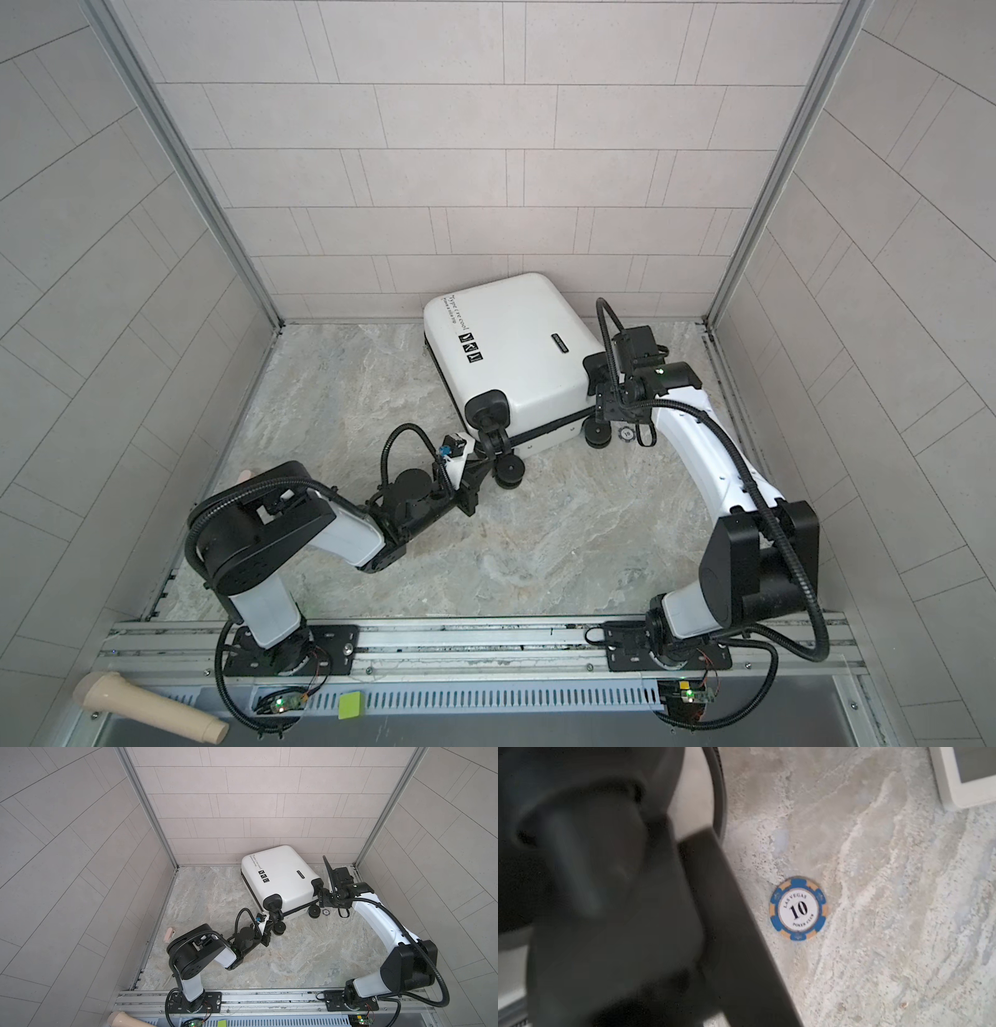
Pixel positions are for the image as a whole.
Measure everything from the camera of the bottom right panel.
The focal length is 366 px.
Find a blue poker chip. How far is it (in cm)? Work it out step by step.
Location: (799, 907)
Opposite edges: (769, 909), (825, 909)
Apparent size = 825 - 769 = 56 px
Physical size ~ 4.0 cm
Depth = focal length * physical size / apparent size = 366 * 4.0 / 56 = 26.1 cm
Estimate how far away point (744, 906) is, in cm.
6.7
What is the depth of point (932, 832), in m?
0.260
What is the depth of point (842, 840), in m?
0.259
